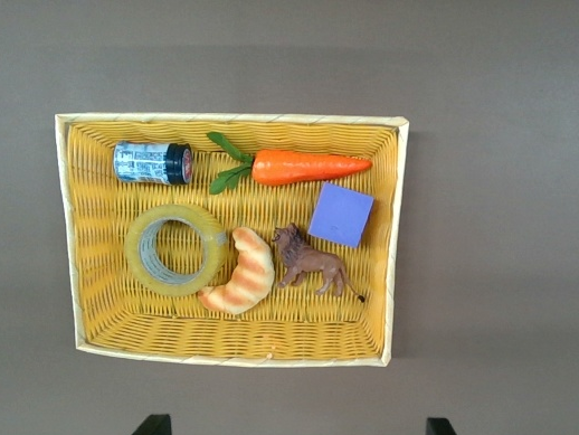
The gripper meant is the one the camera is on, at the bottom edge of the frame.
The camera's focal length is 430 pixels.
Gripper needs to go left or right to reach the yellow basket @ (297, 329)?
For the yellow basket @ (297, 329), it's left.
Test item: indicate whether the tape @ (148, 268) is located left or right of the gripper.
Left, no doubt.
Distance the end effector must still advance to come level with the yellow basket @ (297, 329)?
Roughly 15.9 in.
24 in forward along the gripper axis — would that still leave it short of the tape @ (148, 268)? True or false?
False.
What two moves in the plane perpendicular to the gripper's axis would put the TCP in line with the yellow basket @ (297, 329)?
Go 1.2 in to the left and 2.6 in down.
